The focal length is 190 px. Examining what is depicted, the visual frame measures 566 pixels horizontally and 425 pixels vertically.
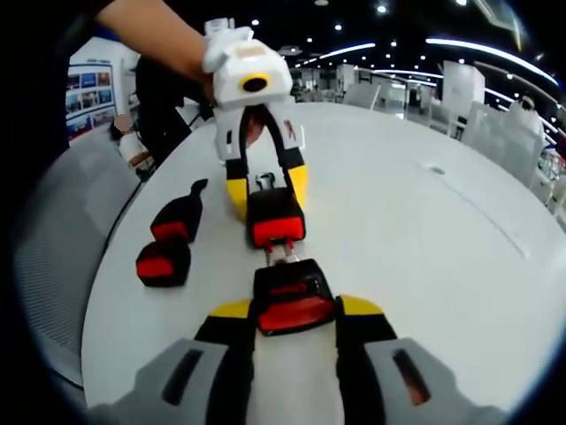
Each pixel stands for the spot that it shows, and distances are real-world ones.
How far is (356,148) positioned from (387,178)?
0.150m

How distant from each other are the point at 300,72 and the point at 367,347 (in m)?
6.990

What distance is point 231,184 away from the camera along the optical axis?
18.4cm

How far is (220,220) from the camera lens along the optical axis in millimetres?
212

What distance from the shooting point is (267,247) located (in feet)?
0.541

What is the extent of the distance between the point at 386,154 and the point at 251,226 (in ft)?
1.129

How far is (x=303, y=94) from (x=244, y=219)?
6.324 metres

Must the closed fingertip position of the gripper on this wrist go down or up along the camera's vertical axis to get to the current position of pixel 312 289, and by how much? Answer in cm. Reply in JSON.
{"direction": "up", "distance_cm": 1.9}

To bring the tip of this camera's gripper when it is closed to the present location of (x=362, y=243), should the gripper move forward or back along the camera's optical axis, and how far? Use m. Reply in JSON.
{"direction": "forward", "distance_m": 0.042}

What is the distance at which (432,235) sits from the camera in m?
0.163

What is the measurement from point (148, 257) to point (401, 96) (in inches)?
254.31

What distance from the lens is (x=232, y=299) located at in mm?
132

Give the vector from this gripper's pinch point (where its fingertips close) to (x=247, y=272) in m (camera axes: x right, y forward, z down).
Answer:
(-0.040, 0.027, -0.014)

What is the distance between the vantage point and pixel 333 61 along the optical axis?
14.823ft

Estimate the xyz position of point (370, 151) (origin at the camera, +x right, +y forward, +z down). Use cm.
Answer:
(17.8, 36.5, -14.2)

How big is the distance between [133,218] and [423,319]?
39.5 cm

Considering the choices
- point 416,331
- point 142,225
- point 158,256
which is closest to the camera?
point 416,331

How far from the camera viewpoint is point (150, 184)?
0.333 m

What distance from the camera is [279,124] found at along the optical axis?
0.179 meters

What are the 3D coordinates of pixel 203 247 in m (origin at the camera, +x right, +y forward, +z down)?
(-0.089, 0.178, 0.032)

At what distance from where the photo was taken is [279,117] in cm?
17.7

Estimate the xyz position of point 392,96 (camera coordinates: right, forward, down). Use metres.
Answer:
(3.168, 4.218, -3.674)

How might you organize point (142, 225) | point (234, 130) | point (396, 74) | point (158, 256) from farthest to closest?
point (396, 74), point (142, 225), point (234, 130), point (158, 256)

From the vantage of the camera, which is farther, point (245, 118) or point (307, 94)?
point (307, 94)

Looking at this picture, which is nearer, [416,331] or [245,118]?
[416,331]

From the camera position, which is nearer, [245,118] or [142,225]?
[245,118]

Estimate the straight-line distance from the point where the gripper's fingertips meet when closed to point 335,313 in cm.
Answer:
3.8
